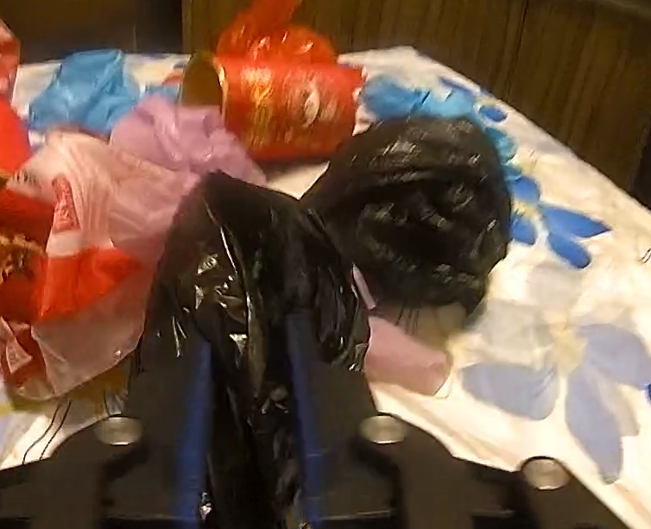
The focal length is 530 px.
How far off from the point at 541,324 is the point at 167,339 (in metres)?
0.174

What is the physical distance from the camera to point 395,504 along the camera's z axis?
7.0cm

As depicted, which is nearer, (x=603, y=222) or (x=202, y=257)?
(x=202, y=257)

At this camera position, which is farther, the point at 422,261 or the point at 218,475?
the point at 422,261

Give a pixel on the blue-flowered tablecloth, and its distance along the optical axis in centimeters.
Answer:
(641,353), 21.6 centimeters

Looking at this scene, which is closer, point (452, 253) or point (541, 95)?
point (452, 253)

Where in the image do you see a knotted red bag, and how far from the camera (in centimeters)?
[270,16], 32.2 centimeters

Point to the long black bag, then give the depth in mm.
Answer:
[253, 310], 112 mm

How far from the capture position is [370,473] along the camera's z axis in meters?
0.076

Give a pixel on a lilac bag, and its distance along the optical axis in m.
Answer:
[175, 154], 0.184 m

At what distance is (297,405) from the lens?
0.090m

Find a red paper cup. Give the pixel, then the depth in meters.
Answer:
(287, 103), 0.251 meters

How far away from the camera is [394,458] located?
0.076 metres

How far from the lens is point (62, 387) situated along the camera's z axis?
0.144 metres

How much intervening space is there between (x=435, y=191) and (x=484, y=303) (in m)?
0.062

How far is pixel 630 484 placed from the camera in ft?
0.550

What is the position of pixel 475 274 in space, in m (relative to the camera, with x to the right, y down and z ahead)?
(0.055, 0.005, 0.191)

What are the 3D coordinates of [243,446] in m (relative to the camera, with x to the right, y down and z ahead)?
(-0.016, 0.039, 0.107)

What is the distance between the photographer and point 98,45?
789 millimetres

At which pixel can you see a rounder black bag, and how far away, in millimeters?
(413, 223), 194 millimeters

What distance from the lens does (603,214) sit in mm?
313

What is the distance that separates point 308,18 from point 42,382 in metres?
0.845
